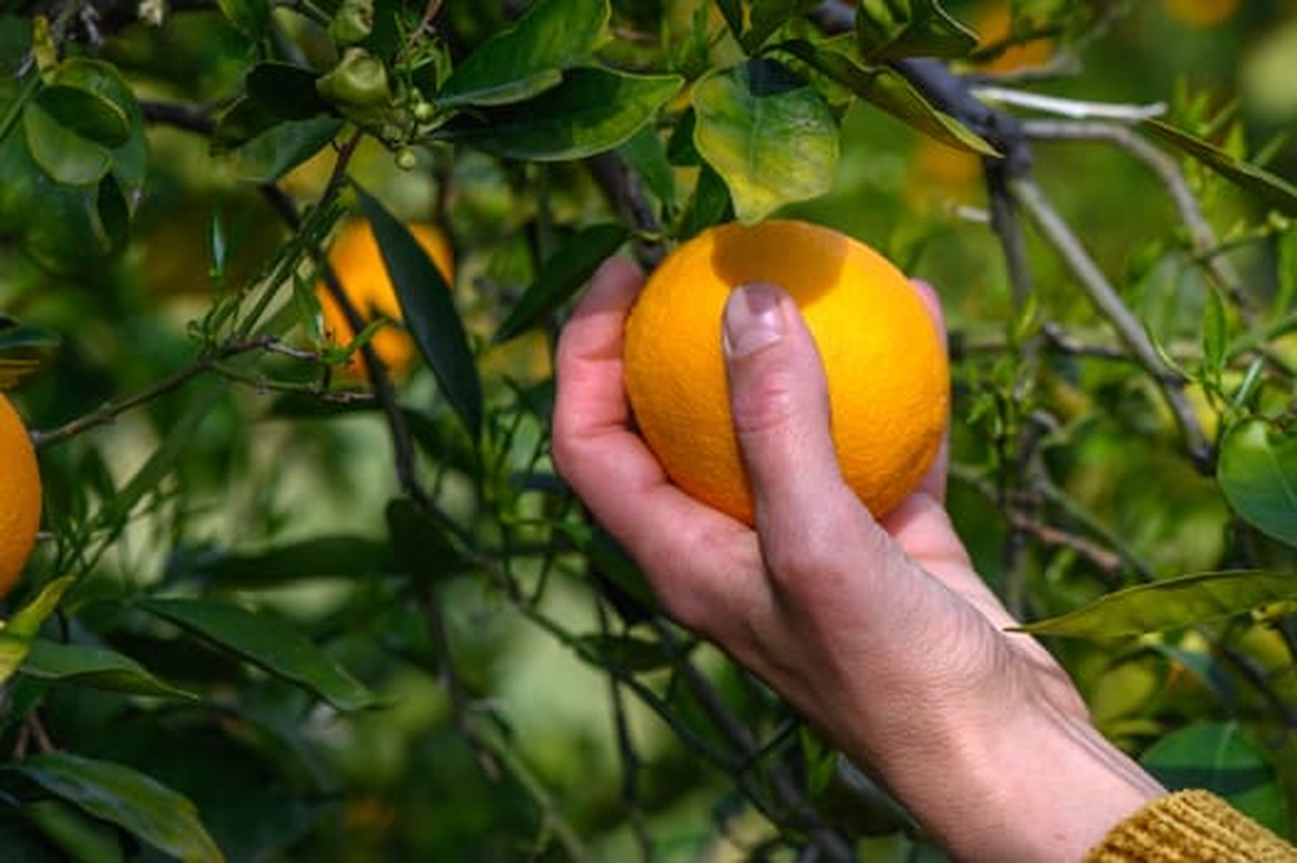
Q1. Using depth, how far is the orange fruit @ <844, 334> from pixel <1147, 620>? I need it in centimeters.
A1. 9.7 centimeters

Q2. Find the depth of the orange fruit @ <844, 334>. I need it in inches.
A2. 29.8 inches

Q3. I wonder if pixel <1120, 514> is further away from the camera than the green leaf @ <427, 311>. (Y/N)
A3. Y

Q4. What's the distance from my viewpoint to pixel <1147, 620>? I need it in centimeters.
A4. 73.5 centimeters

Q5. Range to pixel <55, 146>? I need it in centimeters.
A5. 72.3 centimeters

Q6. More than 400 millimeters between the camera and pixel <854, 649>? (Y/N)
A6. Y

